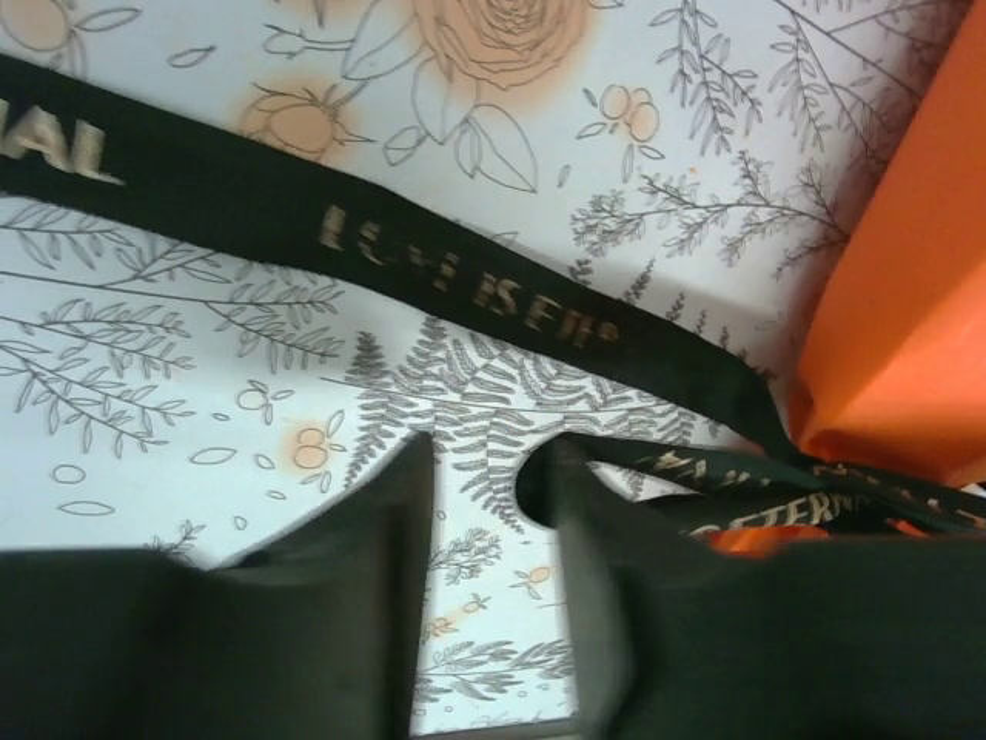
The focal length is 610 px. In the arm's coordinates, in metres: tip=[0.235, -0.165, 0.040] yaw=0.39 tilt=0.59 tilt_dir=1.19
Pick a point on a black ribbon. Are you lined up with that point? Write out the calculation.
Black ribbon: pixel (179, 178)
Going straight down, the gripper lands at: (449, 394)
Gap right in the picture ~ -0.057 m
Gap up in the picture ~ 0.063 m
Picture right, in the arm's axes = (cos(yaw), sin(yaw)) = (cos(0.39), sin(0.39)) = (0.925, 0.380)
Picture up, in the arm's axes = (-sin(yaw), cos(yaw)) = (-0.380, 0.925)
Move = gap right * picture right + gap up * picture up = -0.057 * (0.925, 0.380) + 0.063 * (-0.380, 0.925) = (-0.077, 0.037) m
Goal = tip + move = (0.235, -0.165) + (-0.077, 0.037) = (0.158, -0.128) m
Length of the move = sqrt((-0.077)**2 + 0.037**2) = 0.085 m
Lined up (within 0.02 m)? 0.085 >= 0.02, so no
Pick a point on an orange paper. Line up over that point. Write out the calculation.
Orange paper: pixel (891, 370)
Going straight down, the gripper lands at: (449, 394)
Gap right in the picture ~ 0.110 m
Gap up in the picture ~ 0.009 m
Picture right, in the arm's axes = (cos(yaw), sin(yaw)) = (cos(0.39), sin(0.39)) = (0.925, 0.380)
Picture up, in the arm's axes = (-sin(yaw), cos(yaw)) = (-0.380, 0.925)
Move = gap right * picture right + gap up * picture up = 0.110 * (0.925, 0.380) + 0.009 * (-0.380, 0.925) = (0.098, 0.050) m
Goal = tip + move = (0.235, -0.165) + (0.098, 0.050) = (0.333, -0.115) m
Length of the move = sqrt(0.098**2 + 0.050**2) = 0.110 m
Lined up before the move (within 0.02 m)? 0.110 >= 0.02, so no
